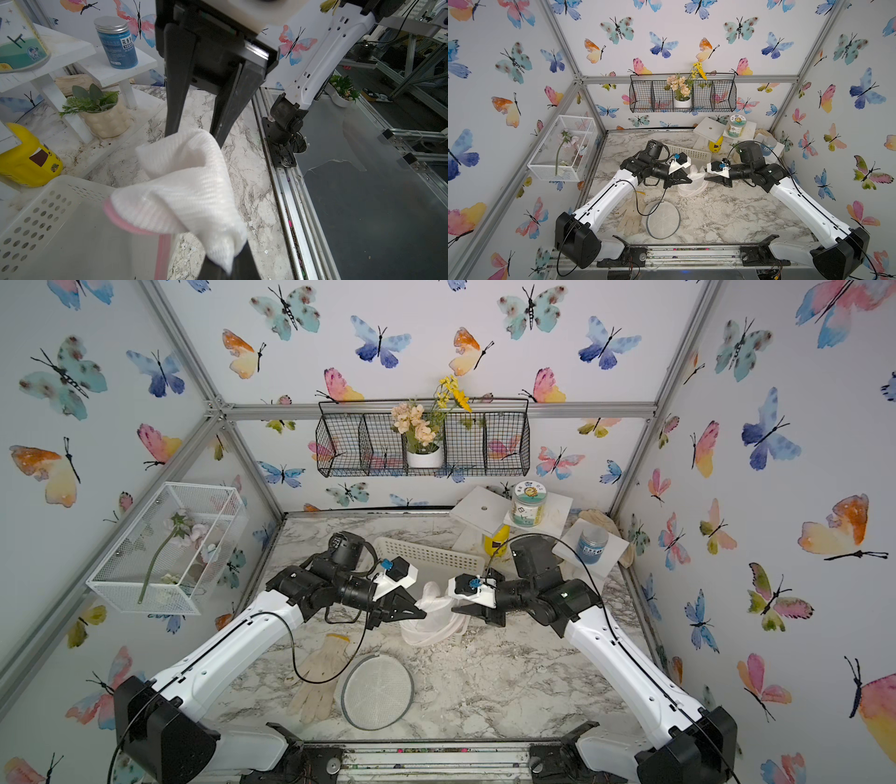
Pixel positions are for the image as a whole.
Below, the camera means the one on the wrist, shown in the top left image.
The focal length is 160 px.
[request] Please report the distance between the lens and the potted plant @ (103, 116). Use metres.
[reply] 0.385 m.
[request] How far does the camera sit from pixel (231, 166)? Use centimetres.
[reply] 45.0 cm.
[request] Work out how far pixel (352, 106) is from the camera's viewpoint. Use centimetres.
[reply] 73.9 cm.
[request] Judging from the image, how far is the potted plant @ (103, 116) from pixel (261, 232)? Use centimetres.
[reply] 45.5 cm.
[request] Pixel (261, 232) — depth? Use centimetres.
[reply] 35.2 cm.
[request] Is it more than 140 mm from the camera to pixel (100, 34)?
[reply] Yep.
